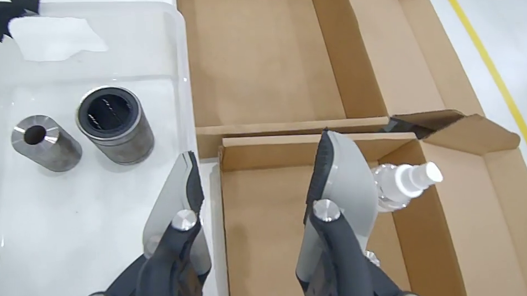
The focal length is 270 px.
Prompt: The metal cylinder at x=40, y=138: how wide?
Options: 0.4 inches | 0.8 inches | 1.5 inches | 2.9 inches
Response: 1.5 inches

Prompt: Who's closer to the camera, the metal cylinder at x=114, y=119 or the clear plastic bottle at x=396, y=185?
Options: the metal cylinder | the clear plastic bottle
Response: the clear plastic bottle

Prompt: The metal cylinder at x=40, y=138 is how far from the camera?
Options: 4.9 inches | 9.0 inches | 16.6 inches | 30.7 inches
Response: 9.0 inches

